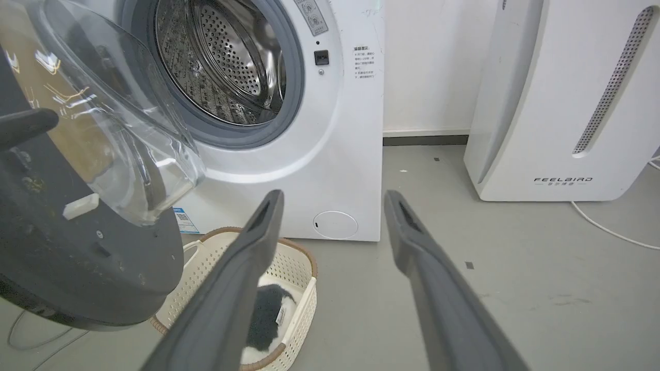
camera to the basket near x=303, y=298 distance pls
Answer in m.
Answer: about 0.425 m
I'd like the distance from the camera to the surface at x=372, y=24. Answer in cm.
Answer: about 35.2 cm
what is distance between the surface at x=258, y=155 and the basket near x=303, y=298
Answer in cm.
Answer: about 30.8 cm
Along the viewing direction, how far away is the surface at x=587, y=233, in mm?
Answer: about 631 mm
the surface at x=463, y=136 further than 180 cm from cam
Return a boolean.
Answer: false
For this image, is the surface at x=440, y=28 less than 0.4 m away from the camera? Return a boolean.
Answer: false
